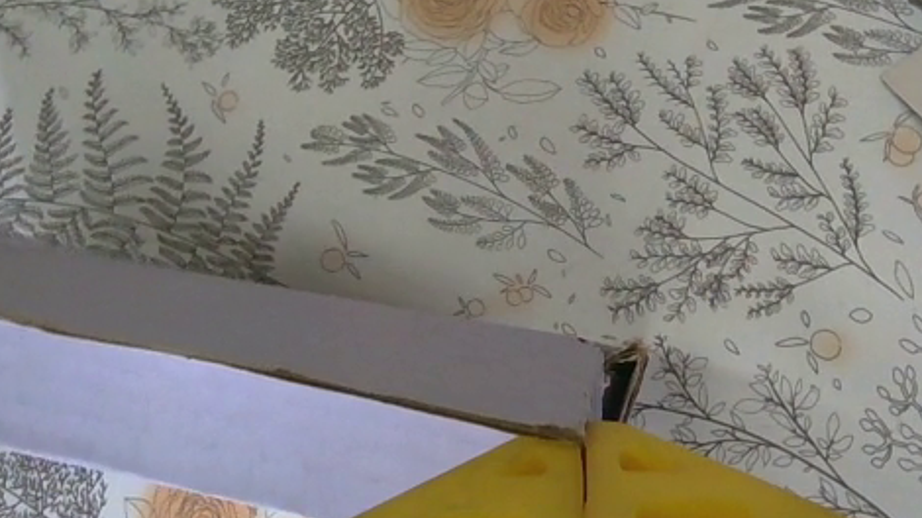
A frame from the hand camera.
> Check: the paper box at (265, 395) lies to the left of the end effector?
Yes
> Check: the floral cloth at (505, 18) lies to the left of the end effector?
Yes
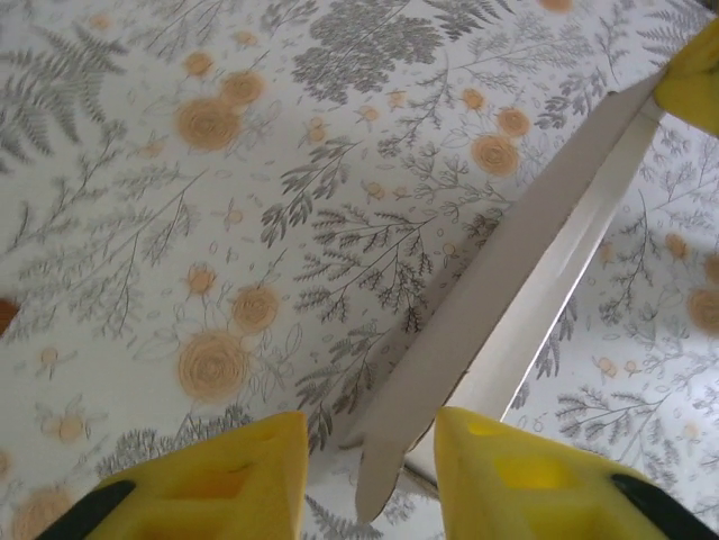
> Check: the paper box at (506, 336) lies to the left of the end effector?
No
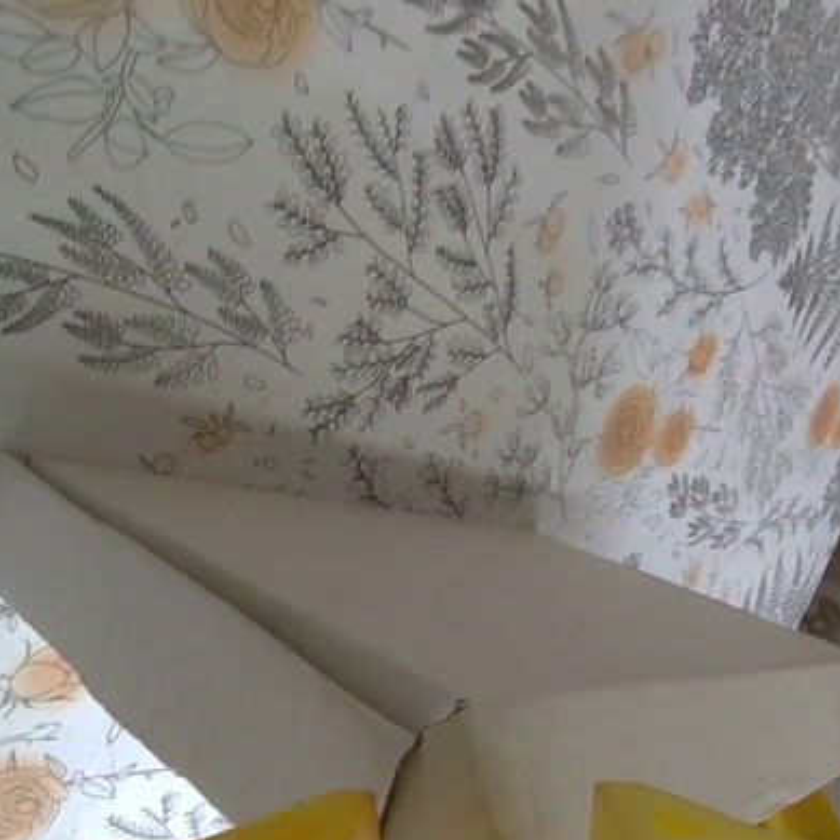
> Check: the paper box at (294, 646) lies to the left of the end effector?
Yes
